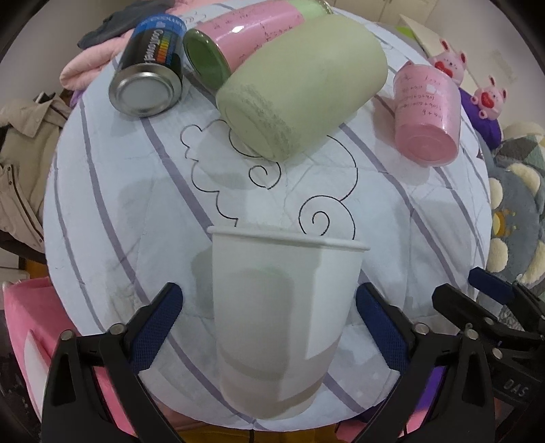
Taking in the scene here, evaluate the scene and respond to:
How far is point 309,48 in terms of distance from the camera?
8.3 centimetres

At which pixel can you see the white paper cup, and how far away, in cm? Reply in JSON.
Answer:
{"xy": [282, 320], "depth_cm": 6.9}

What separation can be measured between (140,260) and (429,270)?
21.2cm

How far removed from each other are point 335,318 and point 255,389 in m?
0.049

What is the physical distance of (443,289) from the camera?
0.304 feet

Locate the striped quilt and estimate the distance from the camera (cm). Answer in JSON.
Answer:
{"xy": [119, 204], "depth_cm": 13.3}

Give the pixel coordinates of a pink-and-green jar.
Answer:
(238,40)

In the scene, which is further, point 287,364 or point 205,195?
point 205,195

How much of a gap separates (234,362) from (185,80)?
22.6 centimetres

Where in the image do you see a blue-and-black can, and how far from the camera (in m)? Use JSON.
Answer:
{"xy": [150, 68], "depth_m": 0.102}

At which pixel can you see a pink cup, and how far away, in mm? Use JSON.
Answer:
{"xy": [425, 116], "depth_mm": 98}

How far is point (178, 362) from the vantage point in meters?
0.112

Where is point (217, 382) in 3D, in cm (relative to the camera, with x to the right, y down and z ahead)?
(-3.4, 10.8, 11.0)

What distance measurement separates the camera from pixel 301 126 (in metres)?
0.099

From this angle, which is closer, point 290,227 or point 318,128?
point 318,128

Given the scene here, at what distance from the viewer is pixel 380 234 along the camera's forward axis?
0.422 feet

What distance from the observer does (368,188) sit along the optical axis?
135mm

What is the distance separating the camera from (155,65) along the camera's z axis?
0.103 meters

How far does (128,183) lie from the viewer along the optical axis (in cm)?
13.6

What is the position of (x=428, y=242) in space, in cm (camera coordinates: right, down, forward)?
(12.4, 1.4, 12.7)

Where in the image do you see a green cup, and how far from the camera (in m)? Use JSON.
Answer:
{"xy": [299, 88], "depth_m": 0.088}

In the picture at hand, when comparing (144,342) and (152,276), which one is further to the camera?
(152,276)

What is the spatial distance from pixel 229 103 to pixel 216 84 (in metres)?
0.071
